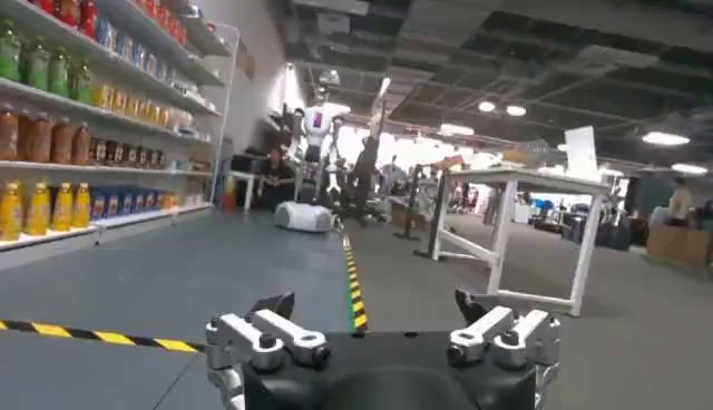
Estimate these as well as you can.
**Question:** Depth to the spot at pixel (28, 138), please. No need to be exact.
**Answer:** 162 cm.

